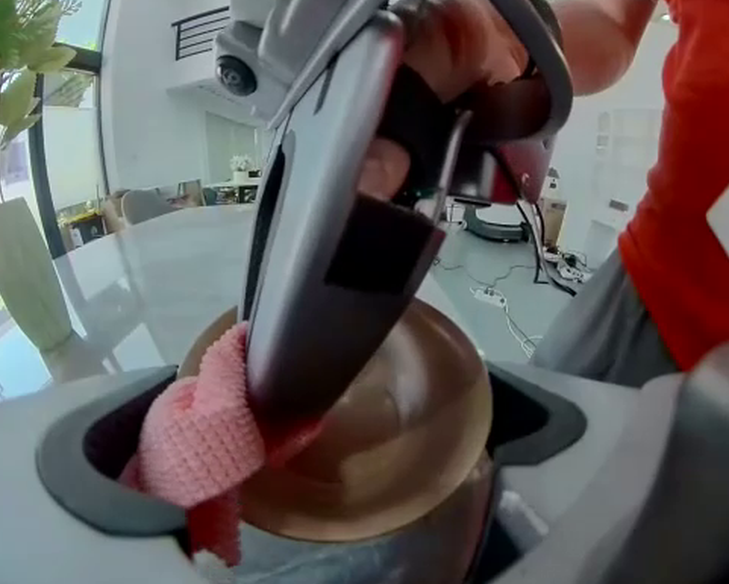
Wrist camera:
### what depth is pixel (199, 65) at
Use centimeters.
Around 190.2 cm

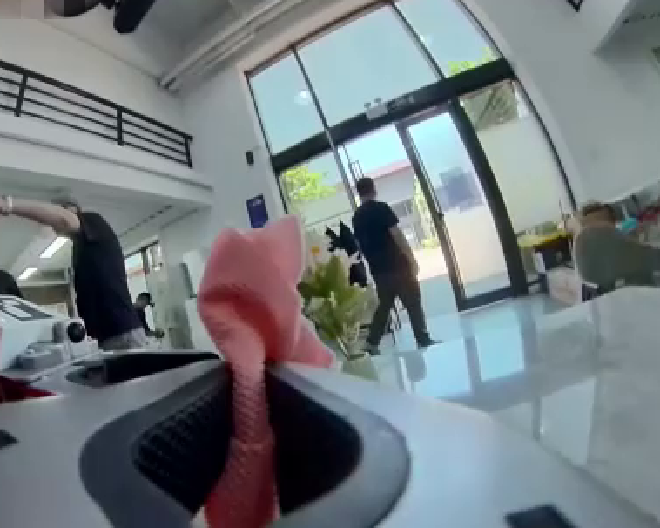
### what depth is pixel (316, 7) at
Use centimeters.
Around 278.2 cm

